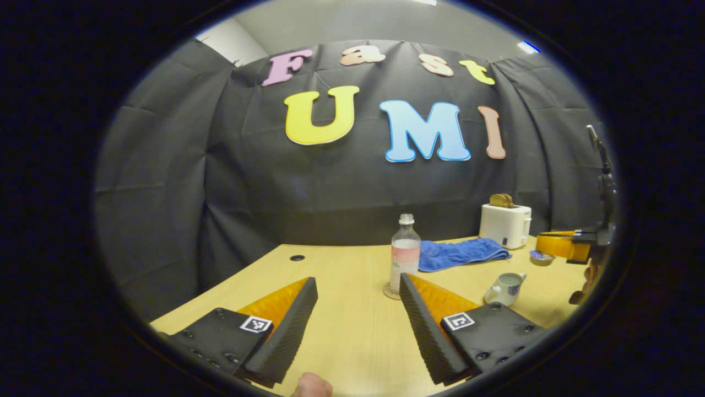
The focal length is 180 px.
Input: Let me know the depth of the round coaster at <390, 292>. (Unit: cm)
Output: 36.3 cm
Input: For this image, determine the depth of the spot at <399, 95>. (Unit: cm)
Output: 64.0 cm
Input: Estimate how far from the lens the spot at <417, 154> is. (Unit: cm)
Output: 66.5 cm
Input: Which is nearest the camera out of the spot at <405, 221> and the spot at <329, 219>?
Output: the spot at <405, 221>
